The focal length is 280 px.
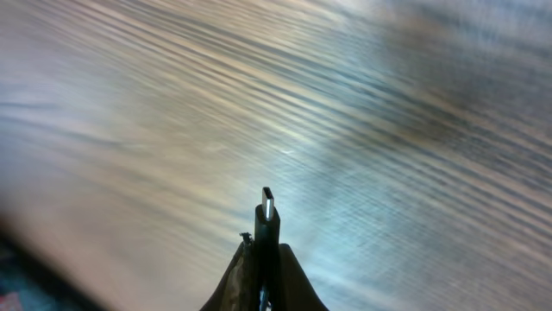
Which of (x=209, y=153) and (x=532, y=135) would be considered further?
(x=209, y=153)

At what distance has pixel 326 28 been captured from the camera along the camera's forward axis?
0.113 m

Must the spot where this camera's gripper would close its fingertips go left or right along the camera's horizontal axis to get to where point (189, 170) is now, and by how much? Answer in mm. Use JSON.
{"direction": "left", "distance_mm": 52}

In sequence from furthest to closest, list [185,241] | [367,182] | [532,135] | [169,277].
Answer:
[169,277]
[185,241]
[367,182]
[532,135]

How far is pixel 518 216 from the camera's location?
107mm

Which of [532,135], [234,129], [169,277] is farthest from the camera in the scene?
[169,277]

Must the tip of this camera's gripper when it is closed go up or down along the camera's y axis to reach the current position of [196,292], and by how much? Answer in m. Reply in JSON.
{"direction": "down", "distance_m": 0.071}

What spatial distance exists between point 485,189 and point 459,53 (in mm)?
54

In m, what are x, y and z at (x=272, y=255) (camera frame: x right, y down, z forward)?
(0.000, 0.030, 0.082)

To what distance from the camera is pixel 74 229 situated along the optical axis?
10.43 inches

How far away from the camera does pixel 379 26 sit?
0.345 ft

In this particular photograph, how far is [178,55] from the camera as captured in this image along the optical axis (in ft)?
0.485

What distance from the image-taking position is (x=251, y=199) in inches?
6.31

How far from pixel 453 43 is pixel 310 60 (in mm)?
53

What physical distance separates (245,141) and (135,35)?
0.086 meters

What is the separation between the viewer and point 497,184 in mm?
107

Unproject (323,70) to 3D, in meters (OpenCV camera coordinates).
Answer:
(0.021, -0.036, 0.119)

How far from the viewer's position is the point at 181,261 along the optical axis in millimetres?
209

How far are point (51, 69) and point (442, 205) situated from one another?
258 millimetres

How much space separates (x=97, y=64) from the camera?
0.176 m

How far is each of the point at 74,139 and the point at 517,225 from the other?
0.901 feet

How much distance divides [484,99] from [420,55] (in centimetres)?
2.7

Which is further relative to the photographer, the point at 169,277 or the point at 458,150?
the point at 169,277

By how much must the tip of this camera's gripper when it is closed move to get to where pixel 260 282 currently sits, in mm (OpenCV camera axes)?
(-3, -3, -25)

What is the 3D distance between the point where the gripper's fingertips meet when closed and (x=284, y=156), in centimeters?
5.8

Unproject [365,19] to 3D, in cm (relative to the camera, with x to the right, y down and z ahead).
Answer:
(3.5, -5.1, 10.6)

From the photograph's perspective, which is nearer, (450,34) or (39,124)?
(450,34)
